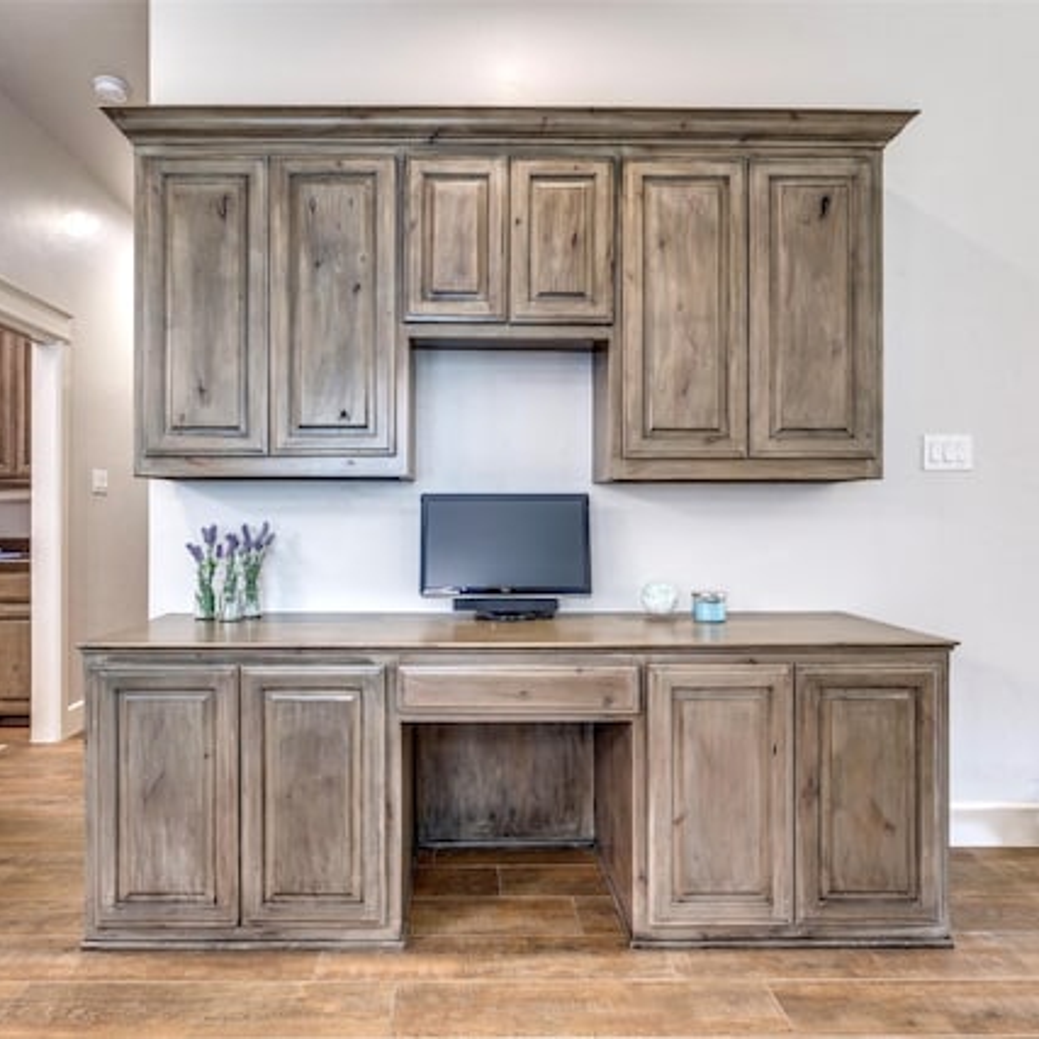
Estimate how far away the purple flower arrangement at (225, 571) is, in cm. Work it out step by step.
Endpoints: (213, 523), (213, 620)
Real size ≈ 31.3 cm
Size in the image = 620 − 523 = 97 px
Focal length ≈ 790 px
Depth = focal length × real size ÷ size in the image = 790 × 31.3 ÷ 97 = 254.9 cm
